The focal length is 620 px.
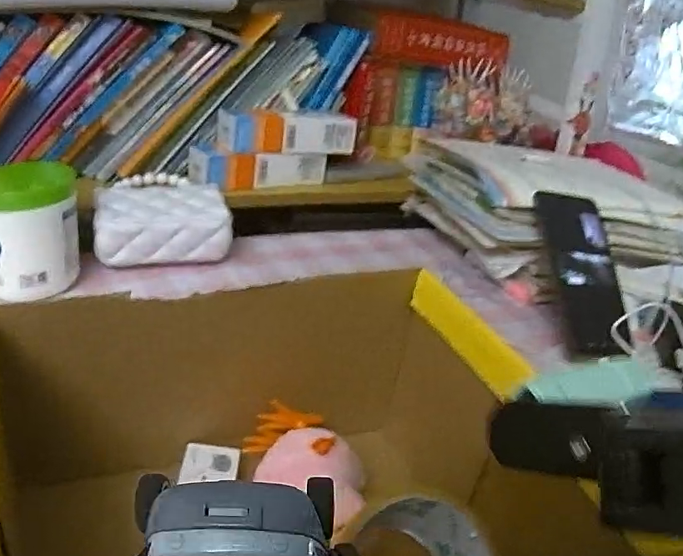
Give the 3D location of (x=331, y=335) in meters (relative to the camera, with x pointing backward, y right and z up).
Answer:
(-0.339, -0.005, -0.031)

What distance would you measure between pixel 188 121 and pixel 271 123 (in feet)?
0.293

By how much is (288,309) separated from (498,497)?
0.470 feet

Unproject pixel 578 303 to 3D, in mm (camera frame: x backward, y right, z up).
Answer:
(-523, 209, -15)

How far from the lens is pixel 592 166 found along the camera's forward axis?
72.3 centimetres

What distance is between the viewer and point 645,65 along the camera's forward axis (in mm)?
1270

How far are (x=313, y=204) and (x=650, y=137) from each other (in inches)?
42.99

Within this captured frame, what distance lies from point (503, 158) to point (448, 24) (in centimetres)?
25.0

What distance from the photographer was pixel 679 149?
144.3 cm

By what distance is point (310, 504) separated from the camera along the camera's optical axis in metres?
0.113

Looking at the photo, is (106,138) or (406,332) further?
(106,138)

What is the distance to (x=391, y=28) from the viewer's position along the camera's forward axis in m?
0.743

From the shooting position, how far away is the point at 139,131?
632 mm

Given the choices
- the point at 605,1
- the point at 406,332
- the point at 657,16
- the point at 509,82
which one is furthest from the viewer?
the point at 657,16

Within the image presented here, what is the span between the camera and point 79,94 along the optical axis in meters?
0.580

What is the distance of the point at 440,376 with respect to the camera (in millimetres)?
333

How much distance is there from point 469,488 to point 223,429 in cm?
14.0

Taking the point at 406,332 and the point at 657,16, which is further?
the point at 657,16

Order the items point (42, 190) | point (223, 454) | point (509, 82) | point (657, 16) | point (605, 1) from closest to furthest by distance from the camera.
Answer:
point (223, 454)
point (42, 190)
point (605, 1)
point (509, 82)
point (657, 16)

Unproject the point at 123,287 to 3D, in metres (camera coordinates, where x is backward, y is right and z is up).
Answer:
(-0.511, -0.184, -0.005)

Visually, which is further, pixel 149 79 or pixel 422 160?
pixel 422 160

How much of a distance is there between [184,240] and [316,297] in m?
0.252

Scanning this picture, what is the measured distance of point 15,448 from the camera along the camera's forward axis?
28.1 cm
